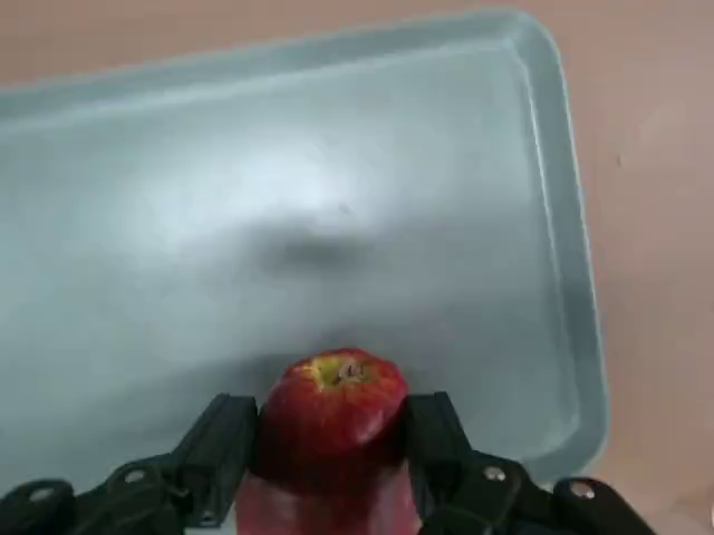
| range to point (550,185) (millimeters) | 231 |
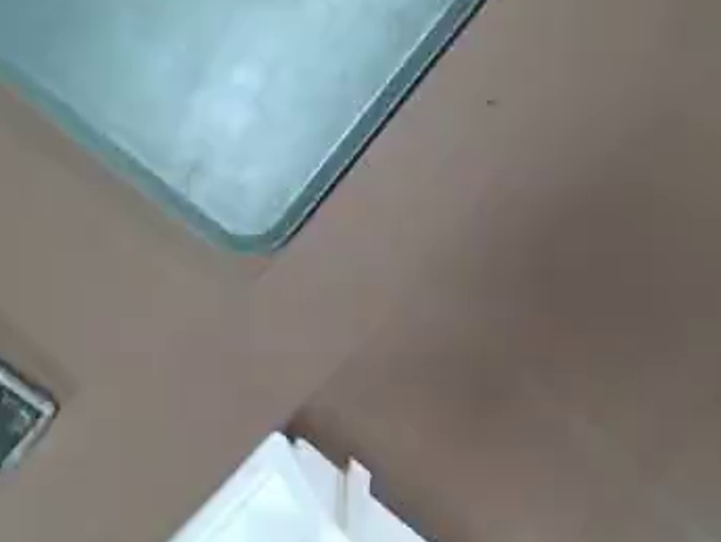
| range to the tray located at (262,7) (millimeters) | 473 |
